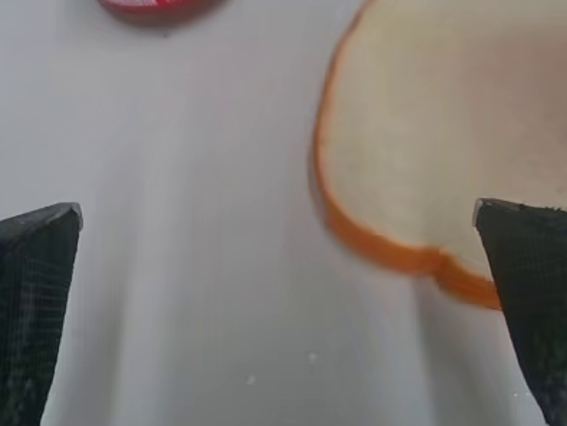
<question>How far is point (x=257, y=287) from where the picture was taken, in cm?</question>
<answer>I'd estimate 15.0 cm.</answer>
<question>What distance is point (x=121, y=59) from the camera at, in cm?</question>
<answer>That's 19.3 cm.</answer>
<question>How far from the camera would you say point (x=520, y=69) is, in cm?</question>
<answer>15.4 cm, roughly.</answer>
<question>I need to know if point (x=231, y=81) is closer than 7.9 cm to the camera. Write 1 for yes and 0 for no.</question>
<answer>0</answer>
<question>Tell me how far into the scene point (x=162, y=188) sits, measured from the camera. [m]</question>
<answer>About 0.167 m from the camera.</answer>
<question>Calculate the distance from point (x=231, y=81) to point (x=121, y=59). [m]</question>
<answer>I'd say 0.044 m.</answer>
